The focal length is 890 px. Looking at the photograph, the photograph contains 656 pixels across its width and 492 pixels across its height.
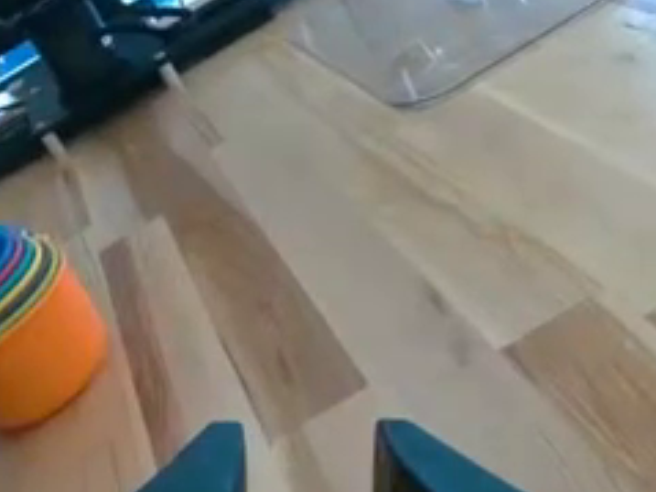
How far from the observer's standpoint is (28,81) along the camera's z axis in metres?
0.80

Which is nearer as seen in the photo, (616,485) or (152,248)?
(616,485)

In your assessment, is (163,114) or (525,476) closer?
(525,476)

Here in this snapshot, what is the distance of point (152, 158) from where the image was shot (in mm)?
606

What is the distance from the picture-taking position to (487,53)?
0.50 m

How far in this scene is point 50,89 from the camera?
0.76 m

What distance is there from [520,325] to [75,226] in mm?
338

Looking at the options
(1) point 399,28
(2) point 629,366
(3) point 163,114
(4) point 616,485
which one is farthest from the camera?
(3) point 163,114

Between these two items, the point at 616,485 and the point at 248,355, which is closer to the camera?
the point at 616,485

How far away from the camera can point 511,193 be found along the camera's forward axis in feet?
1.31

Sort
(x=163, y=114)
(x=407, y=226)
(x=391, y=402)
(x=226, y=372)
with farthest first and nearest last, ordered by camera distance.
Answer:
(x=163, y=114) > (x=407, y=226) > (x=226, y=372) > (x=391, y=402)

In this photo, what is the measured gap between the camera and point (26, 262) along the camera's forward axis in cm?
38.8

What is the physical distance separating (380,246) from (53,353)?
155mm

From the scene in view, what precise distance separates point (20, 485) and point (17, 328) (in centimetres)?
6.8

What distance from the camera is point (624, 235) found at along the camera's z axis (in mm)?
346

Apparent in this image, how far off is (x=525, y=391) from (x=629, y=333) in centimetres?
3.9

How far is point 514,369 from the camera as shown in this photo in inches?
12.25

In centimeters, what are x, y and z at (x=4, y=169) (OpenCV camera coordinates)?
(-26.6, -6.3, 71.2)

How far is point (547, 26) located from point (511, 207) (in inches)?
6.37

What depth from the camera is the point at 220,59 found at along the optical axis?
711 millimetres

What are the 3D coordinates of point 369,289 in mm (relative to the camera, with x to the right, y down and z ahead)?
(17, 19, 382)

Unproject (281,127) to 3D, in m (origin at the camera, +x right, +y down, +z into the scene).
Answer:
(-0.030, -0.072, 0.555)

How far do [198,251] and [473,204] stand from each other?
151 millimetres
